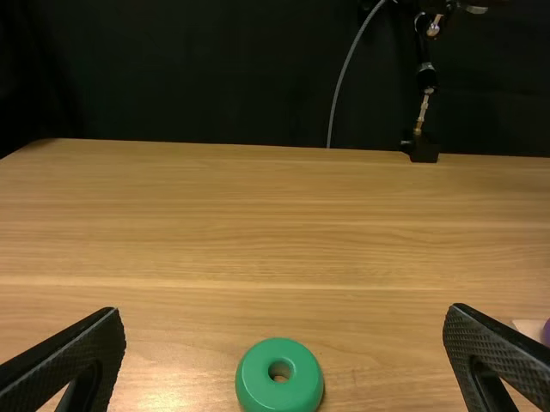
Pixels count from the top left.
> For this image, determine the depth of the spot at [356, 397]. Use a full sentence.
In camera coordinates, the spot at [356, 397] has a depth of 22.3 centimetres.
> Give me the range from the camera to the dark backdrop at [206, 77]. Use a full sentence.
The distance between the lens and the dark backdrop at [206, 77] is 63.6 centimetres.
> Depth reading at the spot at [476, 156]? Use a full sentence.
The spot at [476, 156] is at a depth of 61.9 centimetres.
